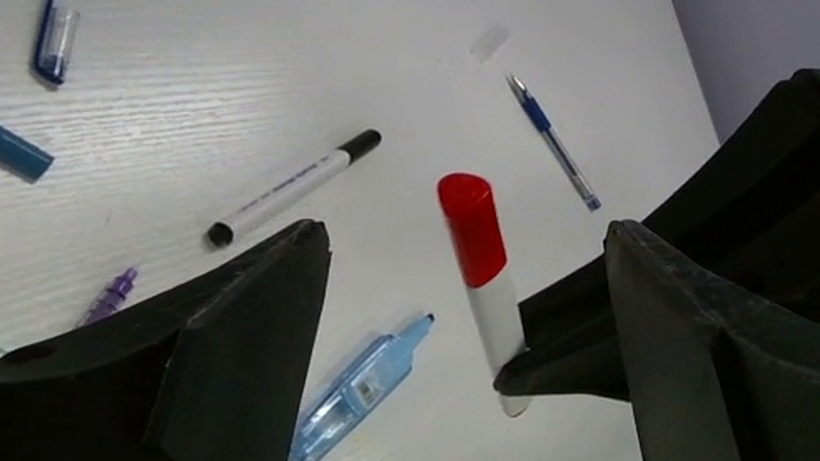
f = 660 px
Input: In the unaltered camera image, is the black cap seen at <361, 142> to the left or right of the gripper?
Output: Left.
Input: If you cropped rows off the bottom of the photo one at a time, which of the bottle seen at <379, 368> or the black cap seen at <361, 142> would disappear first?
Output: The bottle.
